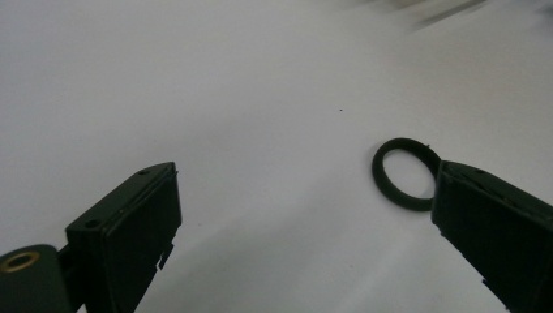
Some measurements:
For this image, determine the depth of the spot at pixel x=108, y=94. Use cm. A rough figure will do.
About 18 cm.
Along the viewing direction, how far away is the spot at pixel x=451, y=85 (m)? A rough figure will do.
Somewhere near 0.23 m.
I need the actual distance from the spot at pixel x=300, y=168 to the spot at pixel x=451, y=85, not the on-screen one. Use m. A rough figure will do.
My estimate is 0.16 m.
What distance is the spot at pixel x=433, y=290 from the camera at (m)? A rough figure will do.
Depth: 0.13 m.
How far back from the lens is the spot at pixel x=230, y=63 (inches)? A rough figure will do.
Approximately 8 in.
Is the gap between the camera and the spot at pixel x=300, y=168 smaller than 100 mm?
No.
